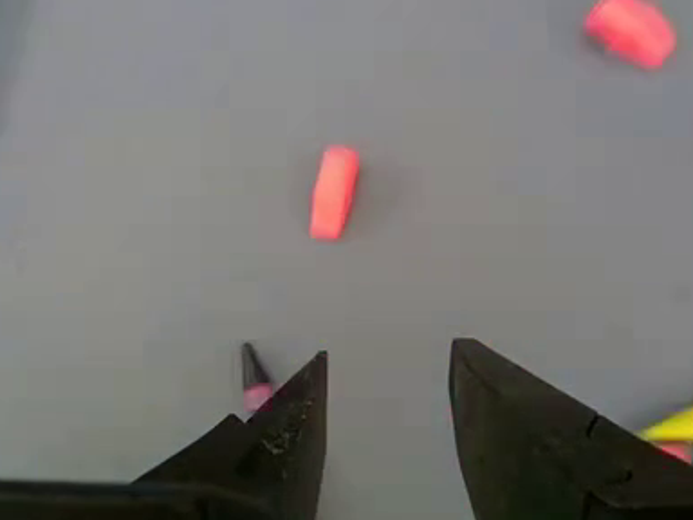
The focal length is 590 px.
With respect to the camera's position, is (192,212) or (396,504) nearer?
(396,504)

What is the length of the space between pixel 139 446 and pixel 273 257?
69 mm

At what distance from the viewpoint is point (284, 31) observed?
0.623ft

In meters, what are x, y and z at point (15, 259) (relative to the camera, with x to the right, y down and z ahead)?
(-0.108, 0.000, 0.185)

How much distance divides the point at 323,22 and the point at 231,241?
3.02 inches

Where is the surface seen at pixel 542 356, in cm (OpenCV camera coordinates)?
(5.4, 2.7, 16.4)

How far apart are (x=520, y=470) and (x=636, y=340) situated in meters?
0.104

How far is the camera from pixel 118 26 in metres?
0.197

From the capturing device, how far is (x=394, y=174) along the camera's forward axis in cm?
17.7

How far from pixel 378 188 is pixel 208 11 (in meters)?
0.085

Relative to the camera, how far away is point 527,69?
179 millimetres

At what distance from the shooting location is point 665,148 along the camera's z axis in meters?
0.170

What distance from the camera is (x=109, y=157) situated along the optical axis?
18.8cm

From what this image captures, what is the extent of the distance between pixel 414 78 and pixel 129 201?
98 millimetres

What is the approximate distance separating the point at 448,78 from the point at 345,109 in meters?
0.033

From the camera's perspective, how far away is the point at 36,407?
175 millimetres

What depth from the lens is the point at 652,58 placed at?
0.172 m

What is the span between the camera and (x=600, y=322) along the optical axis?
0.537 ft

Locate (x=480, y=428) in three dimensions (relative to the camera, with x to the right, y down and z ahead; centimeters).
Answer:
(2.0, 2.5, 8.7)
